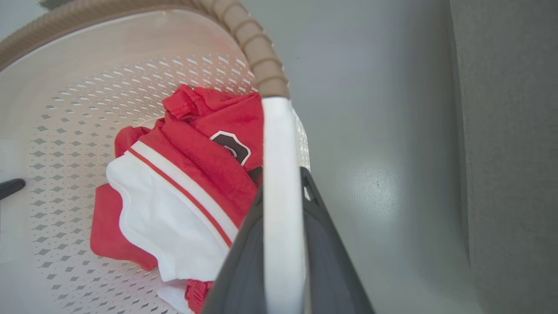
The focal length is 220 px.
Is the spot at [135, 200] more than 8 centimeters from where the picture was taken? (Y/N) Y
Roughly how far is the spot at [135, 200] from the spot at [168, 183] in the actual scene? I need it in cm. 4.2 centimeters
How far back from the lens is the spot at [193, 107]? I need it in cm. 17.7 centimeters
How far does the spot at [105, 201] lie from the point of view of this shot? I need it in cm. 21.4 centimeters
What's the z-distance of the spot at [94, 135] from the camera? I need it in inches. 9.1 inches
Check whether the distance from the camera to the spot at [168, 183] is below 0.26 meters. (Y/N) Y
